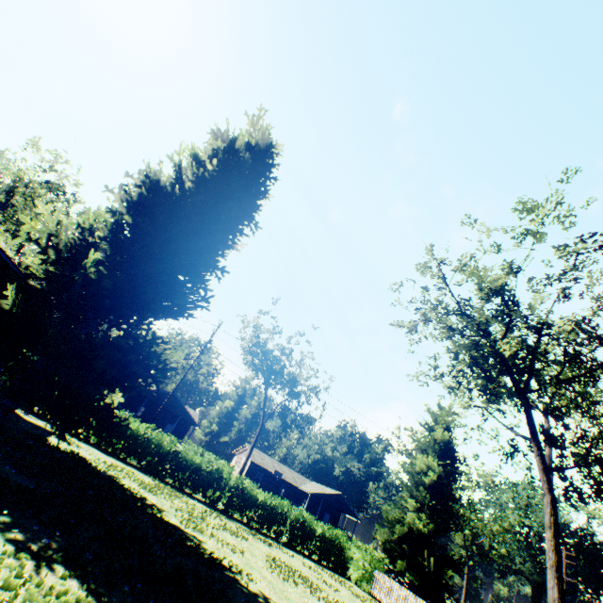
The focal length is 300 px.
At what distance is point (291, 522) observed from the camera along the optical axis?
2084cm

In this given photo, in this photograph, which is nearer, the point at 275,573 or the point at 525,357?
the point at 275,573

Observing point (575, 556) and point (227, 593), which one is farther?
point (575, 556)

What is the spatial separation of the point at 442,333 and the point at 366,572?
639 inches

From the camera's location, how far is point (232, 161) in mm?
17141

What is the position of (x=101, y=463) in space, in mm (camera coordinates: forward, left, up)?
(13656, 9069, -7319)

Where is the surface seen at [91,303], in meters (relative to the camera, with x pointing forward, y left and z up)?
(12.17, 8.46, -0.10)

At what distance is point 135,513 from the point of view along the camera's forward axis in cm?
980

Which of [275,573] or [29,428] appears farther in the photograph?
[29,428]

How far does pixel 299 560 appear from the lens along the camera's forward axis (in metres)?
17.4

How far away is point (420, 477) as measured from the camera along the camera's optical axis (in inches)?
1039

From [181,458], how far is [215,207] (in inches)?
609

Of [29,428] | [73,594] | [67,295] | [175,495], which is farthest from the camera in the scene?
[175,495]

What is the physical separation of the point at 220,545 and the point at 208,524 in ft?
9.10

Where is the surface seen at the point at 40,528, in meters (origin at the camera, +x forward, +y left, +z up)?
(5.91, 5.10, -4.44)

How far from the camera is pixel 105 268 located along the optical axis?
1137 cm

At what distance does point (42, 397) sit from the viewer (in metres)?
11.5

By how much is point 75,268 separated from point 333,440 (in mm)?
77086

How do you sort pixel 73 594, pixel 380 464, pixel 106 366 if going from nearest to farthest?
pixel 73 594, pixel 106 366, pixel 380 464

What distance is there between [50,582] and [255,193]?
1724 centimetres

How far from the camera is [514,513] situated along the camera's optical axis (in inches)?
3027

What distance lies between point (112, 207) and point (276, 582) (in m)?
15.9

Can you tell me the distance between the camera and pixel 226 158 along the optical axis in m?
17.4
